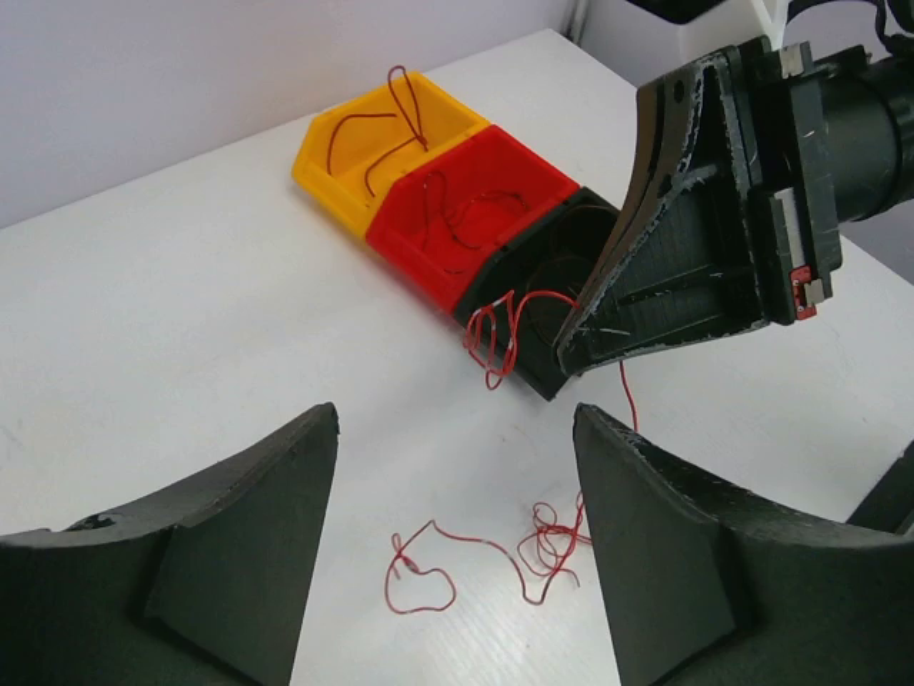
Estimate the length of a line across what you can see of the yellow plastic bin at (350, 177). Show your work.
Real size ~ 18.0 cm
Edges: (317, 198), (437, 87)
Size in the image = sqrt((437 - 317)**2 + (198 - 87)**2) = 163 px
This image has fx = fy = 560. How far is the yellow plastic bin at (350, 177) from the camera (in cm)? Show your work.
Distance from the camera = focal length * real size / size in the image = 560 * 18.0 / 163 = 61.8 cm
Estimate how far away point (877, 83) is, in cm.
20.1
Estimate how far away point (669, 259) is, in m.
0.22
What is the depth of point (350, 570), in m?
0.41
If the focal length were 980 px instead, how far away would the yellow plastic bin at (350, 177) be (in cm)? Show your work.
Distance from the camera = focal length * real size / size in the image = 980 * 18.0 / 163 = 108.2 cm
